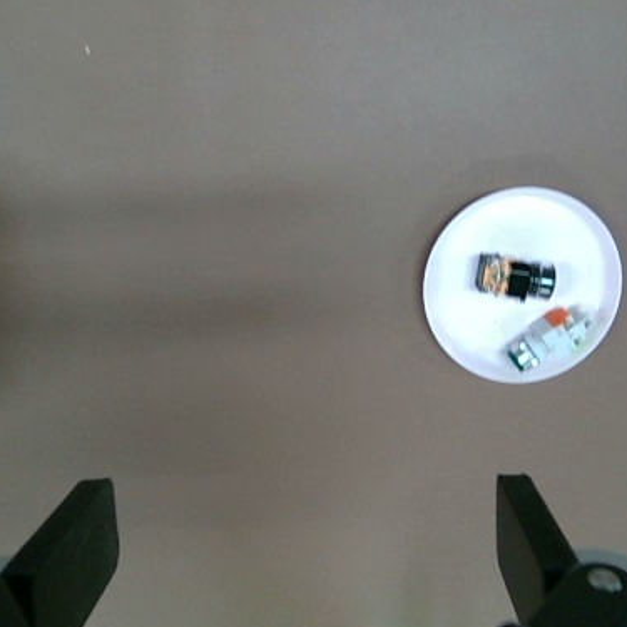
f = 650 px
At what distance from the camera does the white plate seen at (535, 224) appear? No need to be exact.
60 centimetres
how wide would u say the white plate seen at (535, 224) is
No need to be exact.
18 centimetres
